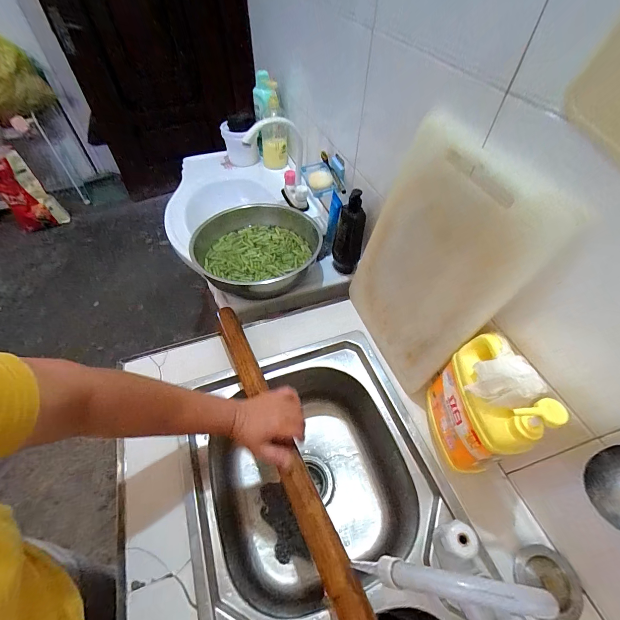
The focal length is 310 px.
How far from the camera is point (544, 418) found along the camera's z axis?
32.7 centimetres

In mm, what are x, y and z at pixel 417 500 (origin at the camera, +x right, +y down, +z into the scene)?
(178, 315, 517)

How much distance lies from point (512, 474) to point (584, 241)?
39.6 cm

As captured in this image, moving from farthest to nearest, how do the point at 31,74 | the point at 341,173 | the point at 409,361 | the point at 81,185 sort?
the point at 81,185
the point at 31,74
the point at 341,173
the point at 409,361

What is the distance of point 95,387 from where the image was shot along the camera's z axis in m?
0.35

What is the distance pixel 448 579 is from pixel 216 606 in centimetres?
33.3

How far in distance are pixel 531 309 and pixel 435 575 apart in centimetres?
31.4

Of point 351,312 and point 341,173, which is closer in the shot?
point 351,312

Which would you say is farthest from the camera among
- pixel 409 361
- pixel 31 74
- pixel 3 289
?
pixel 3 289

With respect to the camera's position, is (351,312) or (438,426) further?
(351,312)

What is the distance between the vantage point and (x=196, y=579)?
426 mm

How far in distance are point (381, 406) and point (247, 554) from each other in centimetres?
37.0

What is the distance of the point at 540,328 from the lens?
15.72 inches

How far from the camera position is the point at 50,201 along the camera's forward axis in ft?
6.30

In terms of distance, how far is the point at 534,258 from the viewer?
363mm

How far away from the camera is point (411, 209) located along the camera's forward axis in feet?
1.71

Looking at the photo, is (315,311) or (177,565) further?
(315,311)

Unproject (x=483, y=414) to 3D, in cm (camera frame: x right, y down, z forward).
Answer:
(22.6, 13.7, 40.7)

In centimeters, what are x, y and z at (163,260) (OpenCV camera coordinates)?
(-90.7, -30.6, 194.0)

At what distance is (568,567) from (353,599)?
30.8 centimetres

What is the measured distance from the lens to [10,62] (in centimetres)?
152.6

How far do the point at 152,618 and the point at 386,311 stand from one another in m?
0.58

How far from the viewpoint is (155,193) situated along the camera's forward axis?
7.650ft
